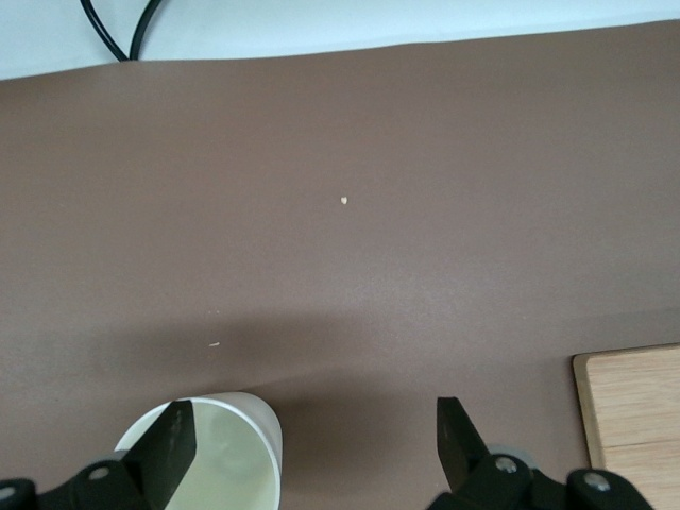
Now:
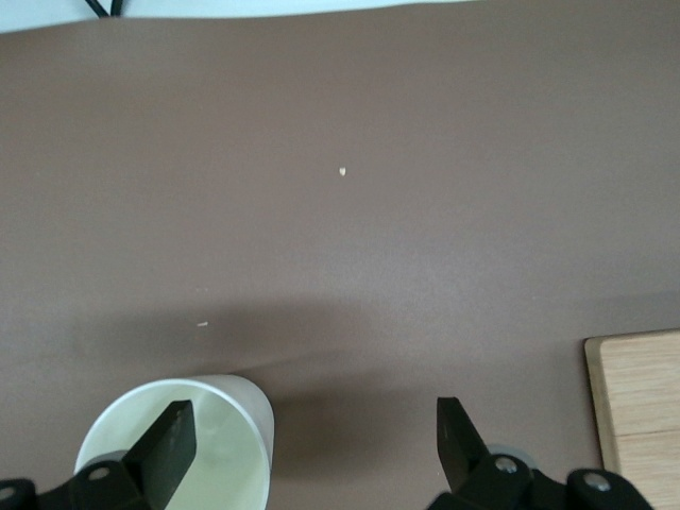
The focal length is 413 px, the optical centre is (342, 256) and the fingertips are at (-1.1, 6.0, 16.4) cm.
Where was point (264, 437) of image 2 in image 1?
[274, 450]
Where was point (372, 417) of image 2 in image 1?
[374, 431]
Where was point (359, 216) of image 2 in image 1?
[360, 241]
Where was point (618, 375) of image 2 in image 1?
[604, 390]
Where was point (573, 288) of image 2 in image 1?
[561, 307]
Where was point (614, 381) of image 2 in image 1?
[600, 396]
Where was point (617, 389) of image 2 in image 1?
[603, 403]
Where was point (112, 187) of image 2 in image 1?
[128, 217]
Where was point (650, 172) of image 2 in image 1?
[632, 198]
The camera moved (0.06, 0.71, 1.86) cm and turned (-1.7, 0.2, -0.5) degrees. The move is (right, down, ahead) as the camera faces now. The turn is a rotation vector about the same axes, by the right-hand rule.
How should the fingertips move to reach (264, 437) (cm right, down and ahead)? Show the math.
In image 1: (274, 450)
Lens distortion: small
Corrected for the turn = (274, 450) rotated by (1.7, -0.2, 0.5) degrees = (272, 435)
Shift in x = 272 - 264 = 8 px, too small to triangulate
Estimated depth: about 17.3 cm
Right of the camera = (x - centre x) * depth / focal length = (264 - 342) * 17.3 / 413 = -3.3 cm
Down from the camera = (y - centre y) * depth / focal length = (437 - 256) * 17.3 / 413 = 7.6 cm
From the fingertips = (right, down, depth) - fingertips = (-3.3, 7.6, 17.3) - (-1.1, 6.0, 16.4) = (-2.2, 1.6, 0.9) cm
Between the fingers? maybe
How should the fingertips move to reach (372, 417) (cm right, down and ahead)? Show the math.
In image 1: (374, 431)
Lens distortion: small
Corrected for the turn = (374, 431) rotated by (1.7, -0.2, 0.5) degrees = (371, 417)
Shift in x = 371 - 372 = -1 px, too small to triangulate
Estimated depth: about 24.0 cm
Right of the camera = (x - centre x) * depth / focal length = (372 - 342) * 24.0 / 413 = 1.7 cm
Down from the camera = (y - centre y) * depth / focal length = (417 - 256) * 24.0 / 413 = 9.4 cm
From the fingertips = (right, down, depth) - fingertips = (1.7, 9.4, 24.0) - (-1.1, 6.0, 16.4) = (2.8, 3.4, 7.6) cm
Between the fingers? no
